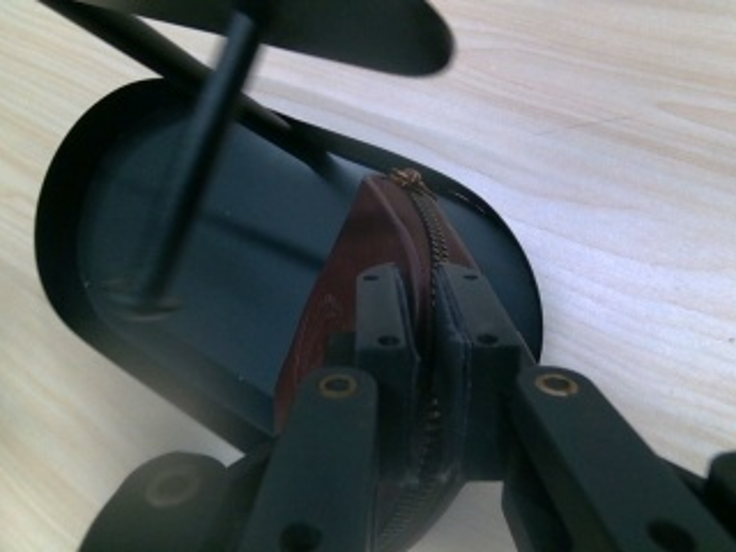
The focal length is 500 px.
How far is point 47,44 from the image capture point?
1.170 ft

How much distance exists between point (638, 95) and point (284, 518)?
0.23 m

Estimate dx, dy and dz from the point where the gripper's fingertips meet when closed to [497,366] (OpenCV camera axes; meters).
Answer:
(0.011, 0.008, -0.035)

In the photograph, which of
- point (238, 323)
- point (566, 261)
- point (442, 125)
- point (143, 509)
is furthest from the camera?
point (238, 323)

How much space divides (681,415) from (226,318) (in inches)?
8.60

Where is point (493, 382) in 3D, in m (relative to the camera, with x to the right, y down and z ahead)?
(0.020, 0.017, 0.078)

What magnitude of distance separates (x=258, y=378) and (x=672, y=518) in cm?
23.3

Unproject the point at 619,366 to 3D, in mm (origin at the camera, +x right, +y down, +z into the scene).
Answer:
(105, 38, 207)

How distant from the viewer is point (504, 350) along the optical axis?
77 mm

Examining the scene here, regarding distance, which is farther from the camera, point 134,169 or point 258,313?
point 134,169

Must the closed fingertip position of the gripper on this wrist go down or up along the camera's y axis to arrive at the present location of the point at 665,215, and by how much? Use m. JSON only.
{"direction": "up", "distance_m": 0.032}

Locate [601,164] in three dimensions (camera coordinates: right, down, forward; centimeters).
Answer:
(10.3, -4.9, 21.9)

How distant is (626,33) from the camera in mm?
222

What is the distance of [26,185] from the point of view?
344mm

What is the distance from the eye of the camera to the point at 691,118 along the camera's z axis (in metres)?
0.21

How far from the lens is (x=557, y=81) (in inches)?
9.04

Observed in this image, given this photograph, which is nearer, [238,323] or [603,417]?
[603,417]

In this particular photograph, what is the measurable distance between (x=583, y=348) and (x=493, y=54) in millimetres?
145

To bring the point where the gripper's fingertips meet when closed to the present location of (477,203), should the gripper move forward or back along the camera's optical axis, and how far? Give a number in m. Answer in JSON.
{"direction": "forward", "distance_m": 0.114}

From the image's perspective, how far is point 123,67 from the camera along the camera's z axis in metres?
0.33

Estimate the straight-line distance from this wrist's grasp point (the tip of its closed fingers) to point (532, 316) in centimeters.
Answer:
12.3

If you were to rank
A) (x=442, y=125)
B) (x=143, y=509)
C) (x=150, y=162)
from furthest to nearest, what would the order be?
(x=150, y=162)
(x=442, y=125)
(x=143, y=509)

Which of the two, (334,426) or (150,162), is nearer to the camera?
(334,426)

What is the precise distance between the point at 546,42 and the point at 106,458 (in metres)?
0.33

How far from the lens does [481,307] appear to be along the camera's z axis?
0.09 m

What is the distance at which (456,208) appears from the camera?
0.23 metres

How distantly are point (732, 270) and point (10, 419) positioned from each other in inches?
16.03
